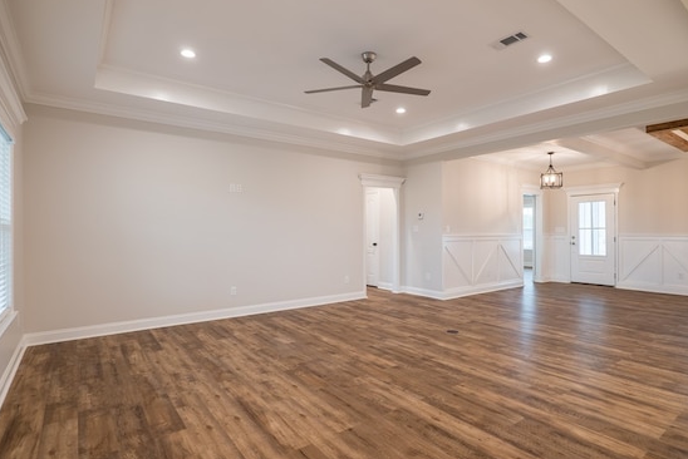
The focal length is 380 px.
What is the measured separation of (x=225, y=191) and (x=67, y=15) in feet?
9.62

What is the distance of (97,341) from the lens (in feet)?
14.6

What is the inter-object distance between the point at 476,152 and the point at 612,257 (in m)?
4.60

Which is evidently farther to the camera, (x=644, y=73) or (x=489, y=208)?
(x=489, y=208)

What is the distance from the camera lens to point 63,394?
303cm

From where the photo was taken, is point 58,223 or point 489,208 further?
point 489,208

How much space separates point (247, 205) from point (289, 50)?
2604mm

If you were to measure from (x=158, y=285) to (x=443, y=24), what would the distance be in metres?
4.47

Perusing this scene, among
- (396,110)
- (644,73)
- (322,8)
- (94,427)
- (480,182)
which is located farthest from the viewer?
(480,182)

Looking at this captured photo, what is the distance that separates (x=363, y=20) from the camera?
3208mm

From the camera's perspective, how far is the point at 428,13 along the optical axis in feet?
10.1

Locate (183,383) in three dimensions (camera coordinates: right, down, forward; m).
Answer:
(-1.31, 1.27, 3.21)

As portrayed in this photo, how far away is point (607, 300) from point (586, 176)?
3316 mm

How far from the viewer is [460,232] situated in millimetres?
7239

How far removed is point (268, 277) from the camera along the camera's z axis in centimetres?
596

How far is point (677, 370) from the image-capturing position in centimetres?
329

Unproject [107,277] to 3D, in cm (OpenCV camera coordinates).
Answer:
(-285, 58, 475)

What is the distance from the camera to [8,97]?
3.21 meters

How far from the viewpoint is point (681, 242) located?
7.26m

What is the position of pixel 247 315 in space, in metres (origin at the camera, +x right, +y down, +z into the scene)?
(-1.40, 1.26, 5.69)

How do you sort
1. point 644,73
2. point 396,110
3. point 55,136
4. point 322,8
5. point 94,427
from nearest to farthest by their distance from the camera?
point 94,427 < point 322,8 < point 644,73 < point 55,136 < point 396,110

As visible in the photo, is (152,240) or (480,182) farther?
(480,182)

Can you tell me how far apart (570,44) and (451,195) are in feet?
12.2
